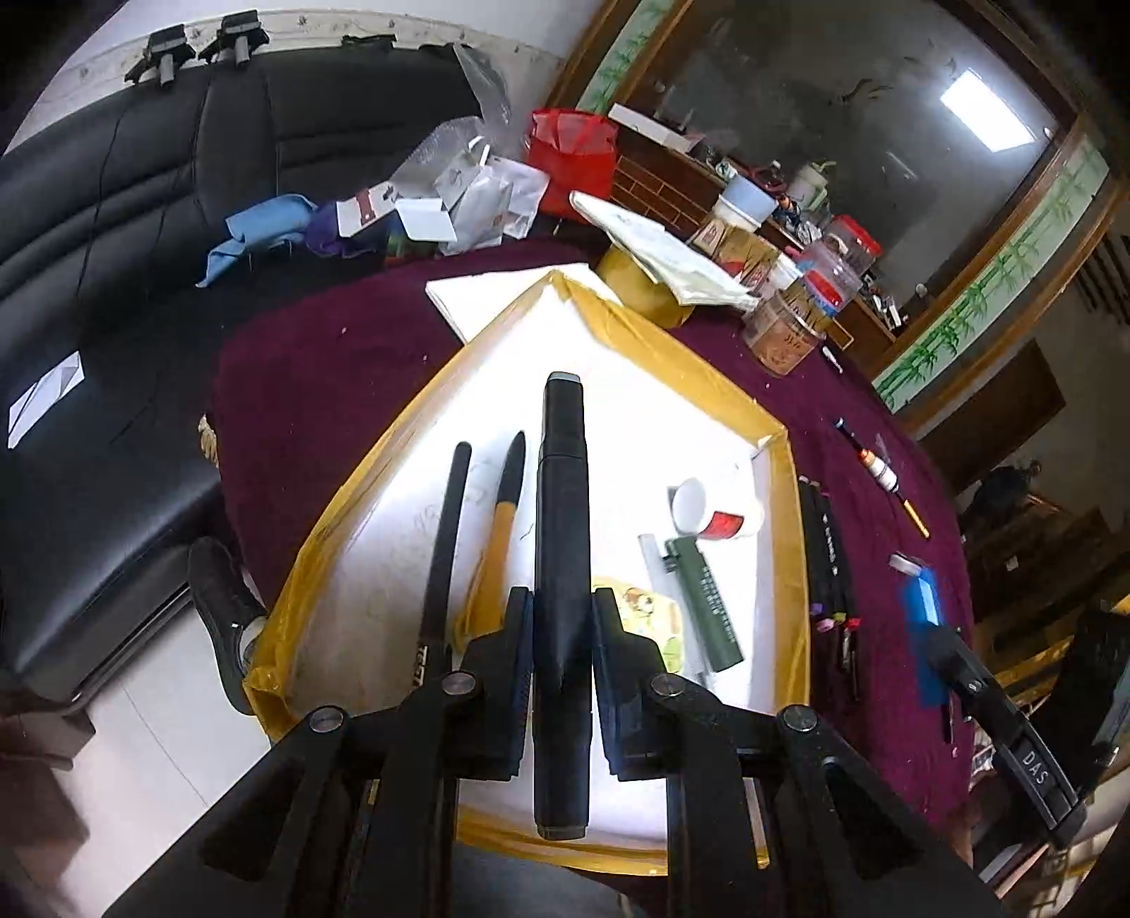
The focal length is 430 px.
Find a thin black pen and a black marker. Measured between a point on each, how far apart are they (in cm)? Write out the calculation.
Thin black pen: pixel (445, 551), depth ≈ 17.6 cm
Black marker: pixel (562, 565), depth ≈ 11.4 cm
Difference across the image ≈ 4.8 cm
Depth difference = 17.6 - 11.4 = 6.2 cm
Total distance = sqrt(difference across the image^2 + depth difference^2) = sqrt(4.8^2 + 6.2^2) = 7.8 cm
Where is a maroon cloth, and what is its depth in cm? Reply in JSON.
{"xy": [883, 565], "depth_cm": 37.7}
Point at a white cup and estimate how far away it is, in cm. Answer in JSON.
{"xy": [714, 513], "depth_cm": 23.3}
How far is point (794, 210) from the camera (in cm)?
98.9
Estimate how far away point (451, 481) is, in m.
0.196
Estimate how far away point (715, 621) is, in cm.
21.2
